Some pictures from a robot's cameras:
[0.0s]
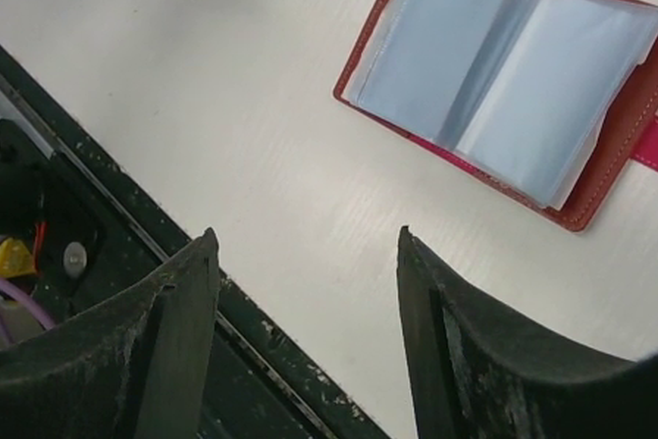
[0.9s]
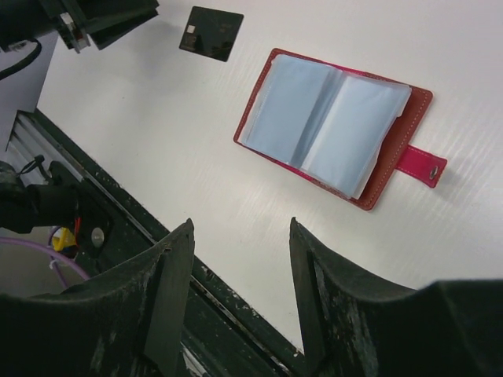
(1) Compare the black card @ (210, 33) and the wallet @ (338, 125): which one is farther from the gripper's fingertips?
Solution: black card
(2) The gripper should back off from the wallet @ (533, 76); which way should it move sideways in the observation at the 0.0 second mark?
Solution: left
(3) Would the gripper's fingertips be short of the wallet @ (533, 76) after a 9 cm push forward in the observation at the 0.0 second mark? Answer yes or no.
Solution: yes
